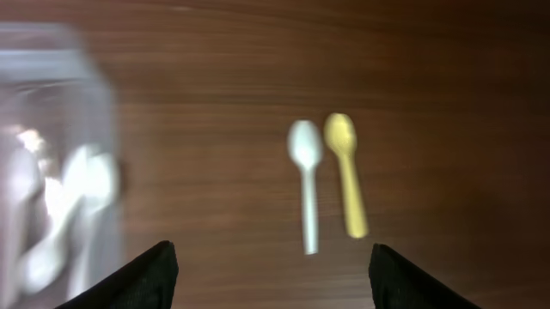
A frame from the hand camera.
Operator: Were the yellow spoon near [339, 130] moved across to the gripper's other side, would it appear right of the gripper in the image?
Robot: no
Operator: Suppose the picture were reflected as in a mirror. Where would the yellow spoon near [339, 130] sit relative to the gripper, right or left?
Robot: left
